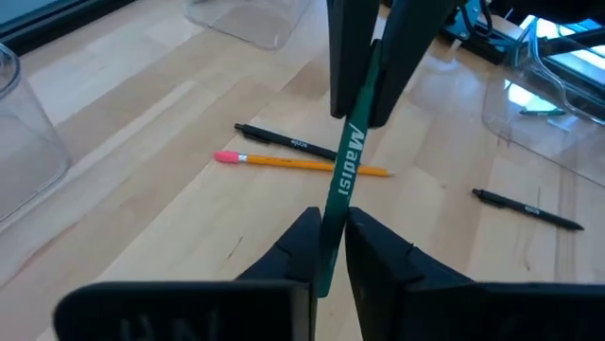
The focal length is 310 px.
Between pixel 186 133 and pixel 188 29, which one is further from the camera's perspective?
pixel 188 29

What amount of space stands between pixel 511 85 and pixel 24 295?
0.661 m

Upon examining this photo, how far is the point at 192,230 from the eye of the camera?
27.3 cm

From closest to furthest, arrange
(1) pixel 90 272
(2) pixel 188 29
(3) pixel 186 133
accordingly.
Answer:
1. (1) pixel 90 272
2. (3) pixel 186 133
3. (2) pixel 188 29

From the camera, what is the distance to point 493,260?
324mm

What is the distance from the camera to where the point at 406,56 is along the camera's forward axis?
0.311 feet

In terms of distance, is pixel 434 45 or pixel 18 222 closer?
pixel 18 222

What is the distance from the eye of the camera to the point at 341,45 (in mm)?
93

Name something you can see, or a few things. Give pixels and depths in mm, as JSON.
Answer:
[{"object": "black pen", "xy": [283, 140], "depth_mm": 339}, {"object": "green stick", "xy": [344, 170], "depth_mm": 96}, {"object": "counter", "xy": [142, 189], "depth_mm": 283}, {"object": "orange pencil", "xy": [302, 163], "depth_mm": 331}]

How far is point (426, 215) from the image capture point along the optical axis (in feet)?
1.102

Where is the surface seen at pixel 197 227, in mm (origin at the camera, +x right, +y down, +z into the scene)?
(-98, 49, 276)

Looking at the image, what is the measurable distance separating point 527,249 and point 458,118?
0.190m

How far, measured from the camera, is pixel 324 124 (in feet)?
1.224

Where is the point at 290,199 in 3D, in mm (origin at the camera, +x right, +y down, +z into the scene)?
(-15, 26, 311)

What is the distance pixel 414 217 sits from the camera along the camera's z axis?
0.331 metres

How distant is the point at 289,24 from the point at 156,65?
20.8 cm

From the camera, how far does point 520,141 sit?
435mm
